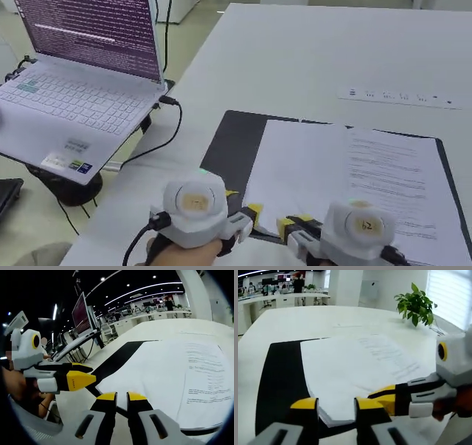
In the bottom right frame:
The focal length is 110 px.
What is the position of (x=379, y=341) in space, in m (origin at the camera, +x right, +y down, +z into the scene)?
(0.097, -0.061, 0.426)

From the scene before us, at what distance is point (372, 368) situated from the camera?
282mm

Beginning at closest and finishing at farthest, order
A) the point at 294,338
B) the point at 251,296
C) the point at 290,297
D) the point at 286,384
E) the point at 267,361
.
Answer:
the point at 286,384 < the point at 267,361 < the point at 294,338 < the point at 290,297 < the point at 251,296

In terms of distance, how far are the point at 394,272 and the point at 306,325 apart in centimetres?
313.4

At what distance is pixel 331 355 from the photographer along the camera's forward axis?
30.3 centimetres

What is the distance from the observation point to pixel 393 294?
8.290 ft

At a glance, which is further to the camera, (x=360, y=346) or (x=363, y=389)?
(x=360, y=346)

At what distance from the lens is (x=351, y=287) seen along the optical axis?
8.251 ft

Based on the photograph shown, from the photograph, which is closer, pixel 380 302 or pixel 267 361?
pixel 267 361

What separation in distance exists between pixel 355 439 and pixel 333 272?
3226mm

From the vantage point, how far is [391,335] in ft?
1.780

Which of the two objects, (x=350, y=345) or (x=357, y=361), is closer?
(x=357, y=361)

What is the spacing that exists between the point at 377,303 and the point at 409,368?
10.782ft

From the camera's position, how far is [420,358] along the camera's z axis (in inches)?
15.57

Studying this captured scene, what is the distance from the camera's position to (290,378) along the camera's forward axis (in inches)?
8.28

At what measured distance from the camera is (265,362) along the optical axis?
0.726 feet

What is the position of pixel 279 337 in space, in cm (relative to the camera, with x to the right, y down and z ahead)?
(-28.0, -7.0, 33.6)

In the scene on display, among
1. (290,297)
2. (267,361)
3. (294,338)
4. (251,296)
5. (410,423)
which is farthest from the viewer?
(251,296)

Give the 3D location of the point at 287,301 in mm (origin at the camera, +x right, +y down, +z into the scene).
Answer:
(-1287, -1098, 1652)

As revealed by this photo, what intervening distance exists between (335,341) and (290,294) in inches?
100.69

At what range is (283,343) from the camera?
31.3 cm

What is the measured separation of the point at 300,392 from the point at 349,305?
119.33 inches

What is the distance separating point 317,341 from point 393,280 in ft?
10.235
